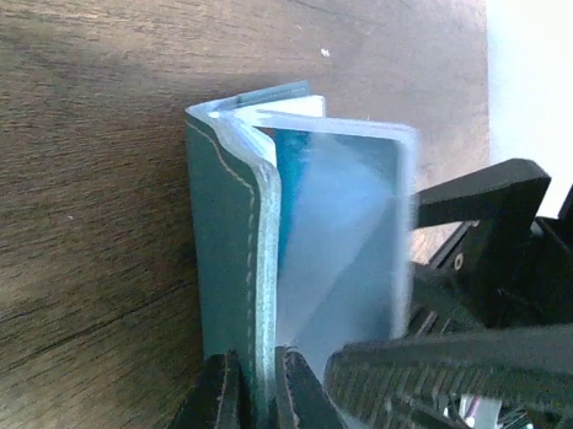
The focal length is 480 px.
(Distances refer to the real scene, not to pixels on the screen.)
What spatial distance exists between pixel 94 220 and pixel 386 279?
0.078 m

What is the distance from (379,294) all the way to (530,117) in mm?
623

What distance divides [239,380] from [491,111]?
26.83 inches

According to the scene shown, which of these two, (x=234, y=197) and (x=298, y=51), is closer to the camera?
(x=234, y=197)

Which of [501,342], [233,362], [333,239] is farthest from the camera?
[333,239]

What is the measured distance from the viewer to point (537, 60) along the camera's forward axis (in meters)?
0.638

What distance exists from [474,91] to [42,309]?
1.786ft

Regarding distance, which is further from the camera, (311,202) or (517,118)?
(517,118)

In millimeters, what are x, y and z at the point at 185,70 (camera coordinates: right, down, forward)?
(-32, -45, 149)

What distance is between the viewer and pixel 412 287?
18.9cm

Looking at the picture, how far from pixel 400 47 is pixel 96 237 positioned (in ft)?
0.887

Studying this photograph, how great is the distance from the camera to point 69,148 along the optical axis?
0.114 m

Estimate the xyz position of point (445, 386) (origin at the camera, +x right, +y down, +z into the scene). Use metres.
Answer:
(0.035, 0.038, 0.108)

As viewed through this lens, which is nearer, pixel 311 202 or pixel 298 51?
pixel 311 202

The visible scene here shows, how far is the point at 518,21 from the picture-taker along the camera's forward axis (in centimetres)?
63.7

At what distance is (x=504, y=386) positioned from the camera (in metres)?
0.103

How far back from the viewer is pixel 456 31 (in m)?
0.475

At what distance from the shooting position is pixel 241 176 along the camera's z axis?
0.085m

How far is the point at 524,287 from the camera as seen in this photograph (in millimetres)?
184

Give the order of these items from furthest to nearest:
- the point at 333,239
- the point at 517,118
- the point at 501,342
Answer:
the point at 517,118 → the point at 333,239 → the point at 501,342

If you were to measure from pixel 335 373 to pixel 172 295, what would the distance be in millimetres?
57

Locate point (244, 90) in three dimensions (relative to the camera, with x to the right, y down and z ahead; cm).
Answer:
(-1.6, -4.6, 17.6)

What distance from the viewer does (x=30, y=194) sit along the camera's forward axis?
10.6cm
